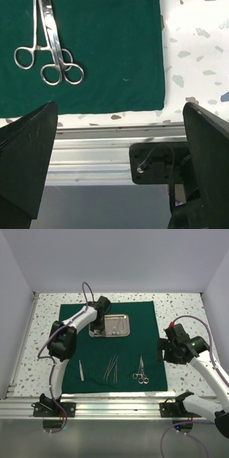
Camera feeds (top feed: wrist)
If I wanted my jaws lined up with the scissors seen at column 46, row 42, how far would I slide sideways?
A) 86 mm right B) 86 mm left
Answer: B
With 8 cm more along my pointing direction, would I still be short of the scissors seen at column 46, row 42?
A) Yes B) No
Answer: A
